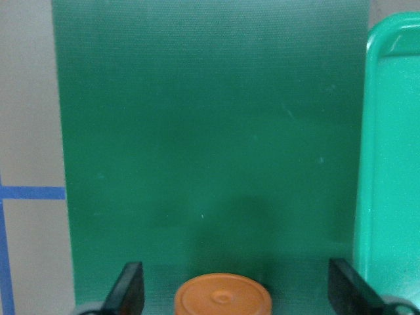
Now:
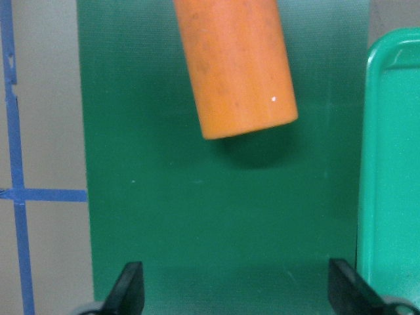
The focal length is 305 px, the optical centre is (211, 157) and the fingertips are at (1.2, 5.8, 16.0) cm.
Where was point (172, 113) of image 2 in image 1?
[157, 108]
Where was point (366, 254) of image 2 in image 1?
[362, 249]
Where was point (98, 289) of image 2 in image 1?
[80, 290]
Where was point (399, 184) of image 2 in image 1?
[398, 177]
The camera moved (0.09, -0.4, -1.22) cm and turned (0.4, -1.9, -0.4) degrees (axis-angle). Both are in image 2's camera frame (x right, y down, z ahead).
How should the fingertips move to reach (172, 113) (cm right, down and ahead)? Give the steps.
Same point in image 1: (157, 108)
Lens distortion: small
Corrected for the turn = (157, 108) rotated by (-0.4, 1.9, 0.4) degrees = (168, 110)
Shift in x = 168 - 172 = -4 px, too small to triangulate
Depth by eye ≈ 16.9 cm
Right of the camera = (x - centre x) × depth / focal length = (172 - 211) × 16.9 / 305 = -2.2 cm
Down from the camera = (y - centre y) × depth / focal length = (113 - 157) × 16.9 / 305 = -2.4 cm
Offset = (right, down, depth) - fingertips = (-2.2, -2.4, 16.9) - (1.2, 5.8, 16.0) = (-3.4, -8.2, 0.9) cm
Is that point where the fingertips would close? no
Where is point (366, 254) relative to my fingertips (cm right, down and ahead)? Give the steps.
Same point in image 1: (362, 249)
Lens distortion: small
Corrected for the turn = (362, 249) rotated by (-0.4, 1.9, 0.4) degrees = (374, 254)
Shift in x = 374 - 366 = 8 px, too small to triangulate
Depth by eye ≈ 21.9 cm
Right of the camera = (x - centre x) × depth / focal length = (366 - 211) × 21.9 / 305 = 11.1 cm
Down from the camera = (y - centre y) × depth / focal length = (254 - 157) × 21.9 / 305 = 7.0 cm
Offset = (right, down, depth) - fingertips = (11.1, 7.0, 21.9) - (1.2, 5.8, 16.0) = (9.9, 1.2, 5.9) cm
Is that point where the fingertips would close? no
